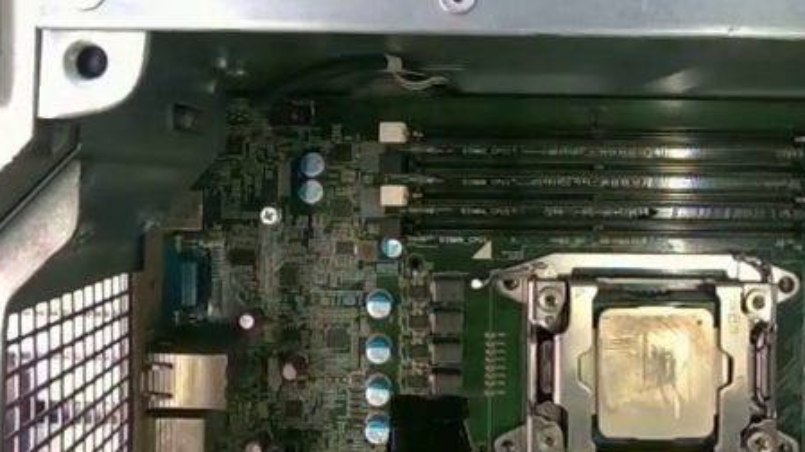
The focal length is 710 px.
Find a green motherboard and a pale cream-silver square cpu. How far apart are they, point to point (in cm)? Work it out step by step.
Green motherboard: pixel (357, 219), depth ≈ 24.2 cm
Pale cream-silver square cpu: pixel (657, 350), depth ≈ 23.2 cm
Gap across the image ≈ 10.7 cm
Depth gap = 24.2 - 23.2 = 1.0 cm
Total distance = sqrt(gap across the image^2 + depth gap^2) = sqrt(10.7^2 + 1.0^2) = 10.7 cm
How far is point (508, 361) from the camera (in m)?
0.24
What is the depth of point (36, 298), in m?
0.15
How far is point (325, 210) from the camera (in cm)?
24.2
